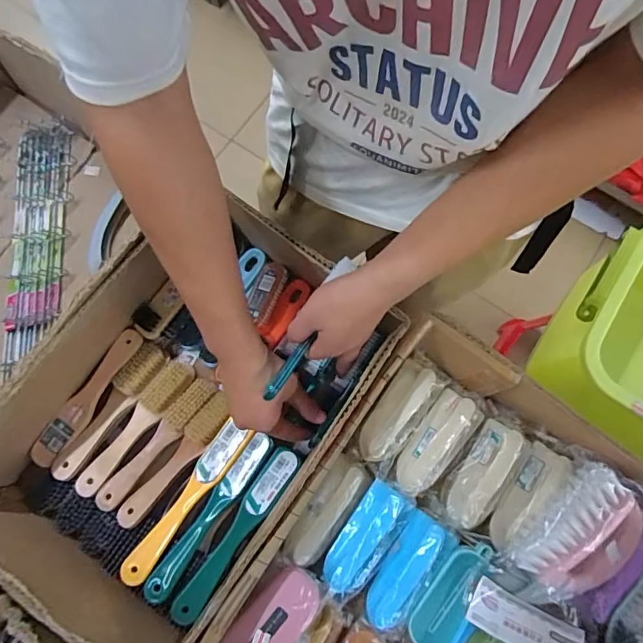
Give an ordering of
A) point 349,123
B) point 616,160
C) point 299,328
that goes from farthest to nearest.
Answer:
point 299,328 > point 349,123 > point 616,160

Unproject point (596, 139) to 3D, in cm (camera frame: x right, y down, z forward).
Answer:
(19.4, -12.8, 32.0)

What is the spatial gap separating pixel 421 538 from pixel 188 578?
27.7 cm

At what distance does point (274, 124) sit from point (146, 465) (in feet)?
1.47

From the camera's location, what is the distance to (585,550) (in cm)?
47.2

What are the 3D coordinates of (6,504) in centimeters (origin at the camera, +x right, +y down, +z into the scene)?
(-36.9, 21.4, 53.4)

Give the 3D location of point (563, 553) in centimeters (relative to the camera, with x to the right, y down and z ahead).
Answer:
(25.6, 24.6, 48.1)

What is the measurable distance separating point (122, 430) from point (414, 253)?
0.43 m

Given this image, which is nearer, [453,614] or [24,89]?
[453,614]

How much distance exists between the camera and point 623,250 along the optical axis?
68.6cm

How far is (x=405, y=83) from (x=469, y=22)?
70 mm

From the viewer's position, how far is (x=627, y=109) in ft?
1.00

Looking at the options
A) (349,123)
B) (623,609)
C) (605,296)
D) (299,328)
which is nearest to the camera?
(349,123)

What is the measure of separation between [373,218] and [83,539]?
522 millimetres

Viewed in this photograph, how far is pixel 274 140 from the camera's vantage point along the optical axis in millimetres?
560

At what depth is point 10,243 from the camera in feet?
2.15

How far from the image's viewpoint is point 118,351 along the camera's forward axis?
586 mm

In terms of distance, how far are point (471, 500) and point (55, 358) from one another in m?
0.49

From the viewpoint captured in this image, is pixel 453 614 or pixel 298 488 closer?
pixel 298 488

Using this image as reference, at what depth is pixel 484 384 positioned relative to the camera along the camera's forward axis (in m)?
0.55

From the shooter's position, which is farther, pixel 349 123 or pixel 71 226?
pixel 71 226

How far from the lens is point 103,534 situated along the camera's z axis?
1.818 feet

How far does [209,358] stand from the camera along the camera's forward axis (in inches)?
23.39
